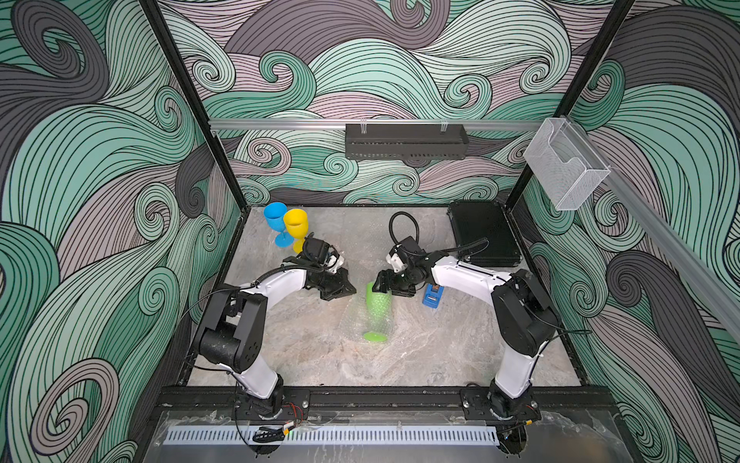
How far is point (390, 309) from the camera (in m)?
0.881
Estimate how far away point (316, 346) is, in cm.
85.3
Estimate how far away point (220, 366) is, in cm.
46.6
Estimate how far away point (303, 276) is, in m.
0.654
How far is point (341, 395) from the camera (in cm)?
77.6
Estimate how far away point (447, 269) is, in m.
0.630
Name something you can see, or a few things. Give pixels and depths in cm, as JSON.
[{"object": "black hard case", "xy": [484, 237], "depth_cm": 63.2}, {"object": "blue plastic wine glass", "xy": [273, 212], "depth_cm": 99.2}, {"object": "black base rail", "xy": [387, 398], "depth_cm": 76.4}]
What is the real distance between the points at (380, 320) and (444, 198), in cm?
66.0
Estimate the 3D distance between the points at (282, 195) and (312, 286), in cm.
62.6
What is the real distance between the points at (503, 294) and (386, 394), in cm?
48.0
